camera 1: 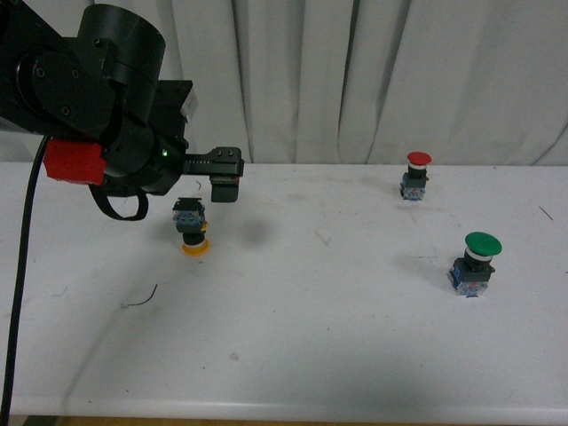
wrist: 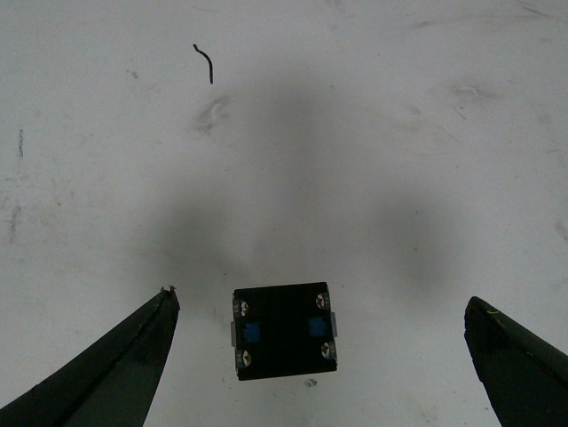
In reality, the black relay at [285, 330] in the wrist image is 0.03m wide.
